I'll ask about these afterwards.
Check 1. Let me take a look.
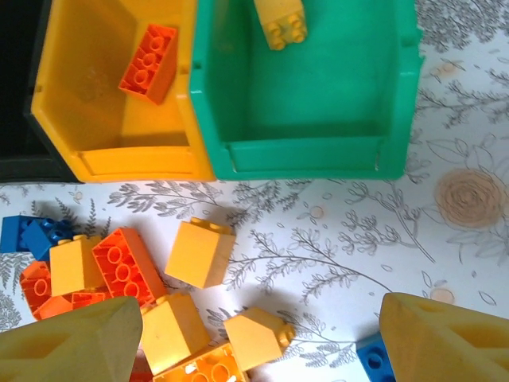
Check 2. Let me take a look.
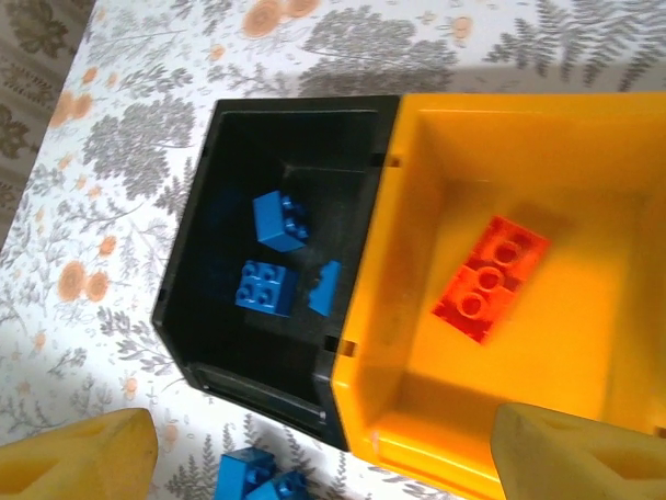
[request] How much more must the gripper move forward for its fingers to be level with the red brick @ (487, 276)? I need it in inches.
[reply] Approx. 5.1 in
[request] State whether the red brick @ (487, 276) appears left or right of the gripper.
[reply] Right
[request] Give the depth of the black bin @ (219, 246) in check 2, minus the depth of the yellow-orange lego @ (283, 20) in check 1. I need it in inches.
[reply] 1.9 in
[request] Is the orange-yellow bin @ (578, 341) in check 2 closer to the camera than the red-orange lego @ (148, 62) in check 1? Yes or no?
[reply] Yes
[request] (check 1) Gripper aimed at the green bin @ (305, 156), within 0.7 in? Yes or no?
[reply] No
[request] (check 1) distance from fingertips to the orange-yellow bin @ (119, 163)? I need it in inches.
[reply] Approx. 7.2 in
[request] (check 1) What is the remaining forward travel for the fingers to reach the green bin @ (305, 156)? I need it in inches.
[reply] Approx. 4.4 in
